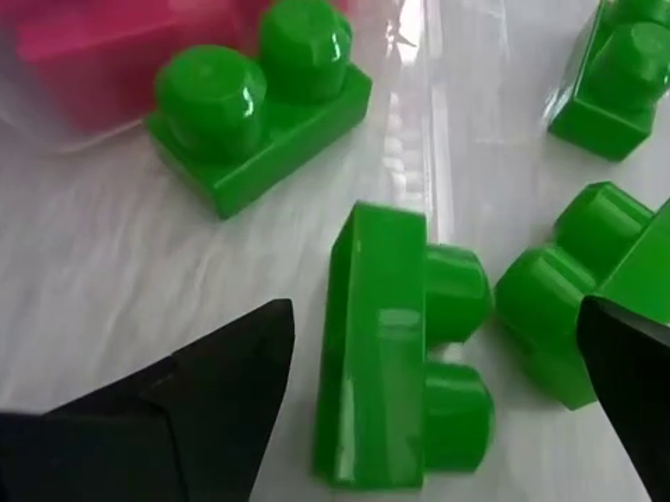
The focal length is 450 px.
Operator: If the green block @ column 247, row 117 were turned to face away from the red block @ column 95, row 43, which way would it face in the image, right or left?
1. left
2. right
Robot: 2
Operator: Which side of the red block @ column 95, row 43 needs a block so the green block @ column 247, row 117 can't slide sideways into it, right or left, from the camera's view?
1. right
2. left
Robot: 1
